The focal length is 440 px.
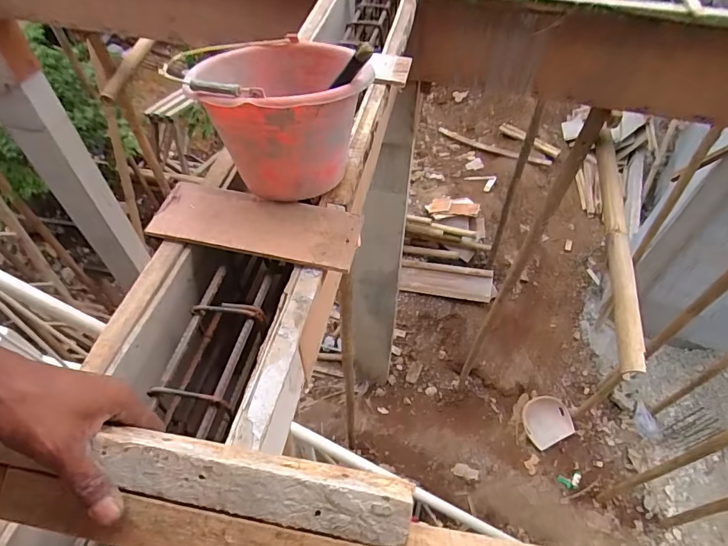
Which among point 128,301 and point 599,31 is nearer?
point 128,301

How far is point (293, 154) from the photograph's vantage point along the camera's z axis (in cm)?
72.6

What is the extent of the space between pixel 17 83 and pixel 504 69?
85.68 inches

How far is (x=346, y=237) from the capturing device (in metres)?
0.739

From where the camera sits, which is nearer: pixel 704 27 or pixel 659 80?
pixel 704 27

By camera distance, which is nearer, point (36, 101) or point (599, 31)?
point (599, 31)

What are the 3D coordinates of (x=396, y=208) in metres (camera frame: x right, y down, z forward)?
(0.167, -0.335, 2.284)

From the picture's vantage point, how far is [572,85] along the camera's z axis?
155.3 centimetres

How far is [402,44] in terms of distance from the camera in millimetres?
1208

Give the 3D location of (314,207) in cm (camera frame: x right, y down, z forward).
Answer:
(-8.8, -11.6, 78.2)

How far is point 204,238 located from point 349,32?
97.2 centimetres

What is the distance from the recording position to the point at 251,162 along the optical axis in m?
0.760

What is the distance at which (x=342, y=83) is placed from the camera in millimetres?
656

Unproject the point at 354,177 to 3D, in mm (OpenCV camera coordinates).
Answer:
(-18, -185, 858)

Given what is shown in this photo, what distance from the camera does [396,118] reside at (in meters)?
1.838

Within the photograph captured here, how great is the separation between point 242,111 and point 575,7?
3.924ft

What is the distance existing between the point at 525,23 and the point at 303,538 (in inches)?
61.98

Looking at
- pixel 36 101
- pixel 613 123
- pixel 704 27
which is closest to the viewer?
pixel 704 27

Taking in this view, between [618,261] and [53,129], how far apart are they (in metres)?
2.675

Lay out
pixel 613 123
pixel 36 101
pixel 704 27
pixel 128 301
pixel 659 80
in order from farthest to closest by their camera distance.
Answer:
1. pixel 36 101
2. pixel 613 123
3. pixel 659 80
4. pixel 704 27
5. pixel 128 301

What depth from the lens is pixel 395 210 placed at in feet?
7.528

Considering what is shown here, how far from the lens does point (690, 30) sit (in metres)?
1.271

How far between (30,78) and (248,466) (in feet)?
8.170
